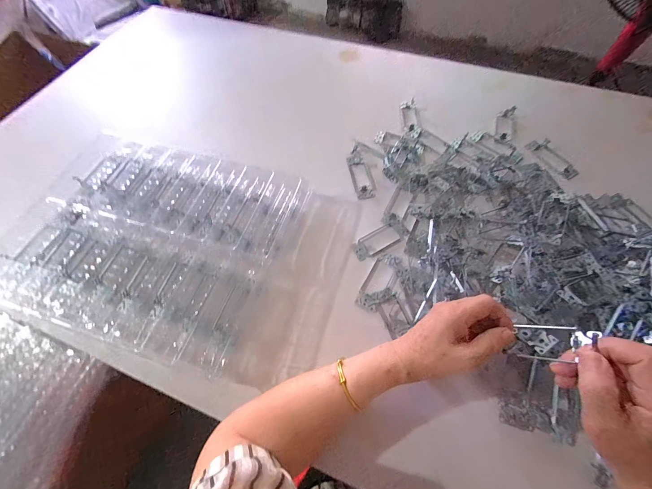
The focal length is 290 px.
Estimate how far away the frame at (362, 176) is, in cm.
57.0
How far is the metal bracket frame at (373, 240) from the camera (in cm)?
50.5
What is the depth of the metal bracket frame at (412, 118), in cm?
64.1
